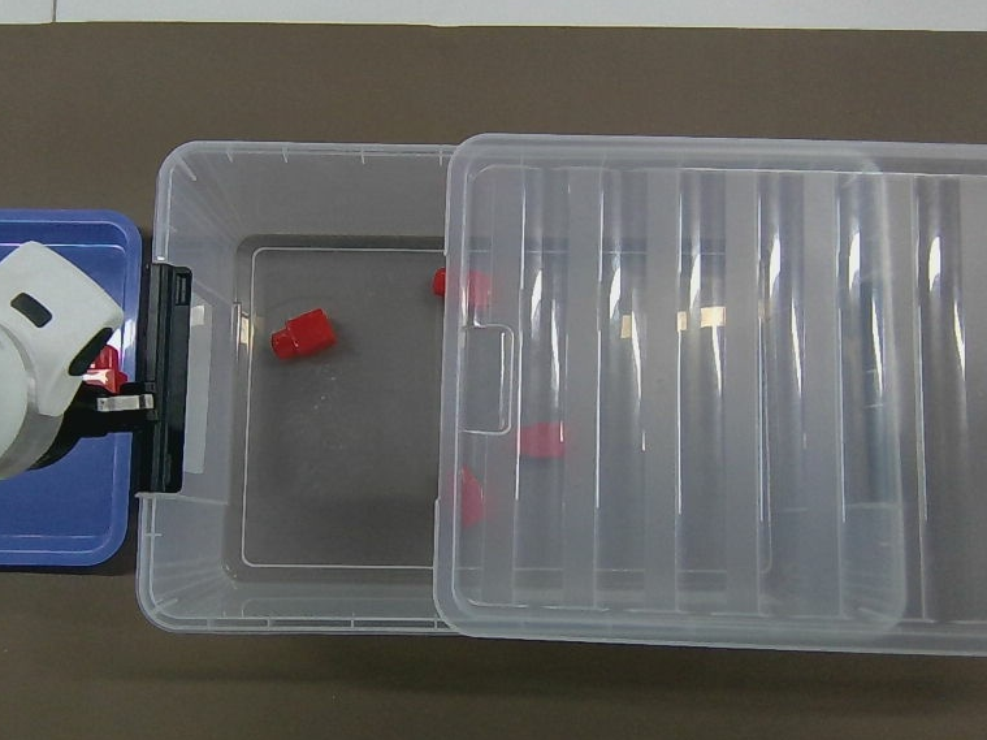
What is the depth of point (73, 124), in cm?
88.7
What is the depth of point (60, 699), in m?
0.819
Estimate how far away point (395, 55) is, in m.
0.894
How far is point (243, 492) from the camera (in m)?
0.845
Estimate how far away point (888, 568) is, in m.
0.663
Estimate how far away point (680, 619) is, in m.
0.657
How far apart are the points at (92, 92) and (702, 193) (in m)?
0.598
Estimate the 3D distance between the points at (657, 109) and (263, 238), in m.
0.412
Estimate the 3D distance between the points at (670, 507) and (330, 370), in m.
0.350
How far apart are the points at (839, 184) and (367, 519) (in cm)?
49.5
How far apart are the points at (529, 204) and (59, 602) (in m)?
0.564
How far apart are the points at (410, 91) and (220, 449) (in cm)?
40.1
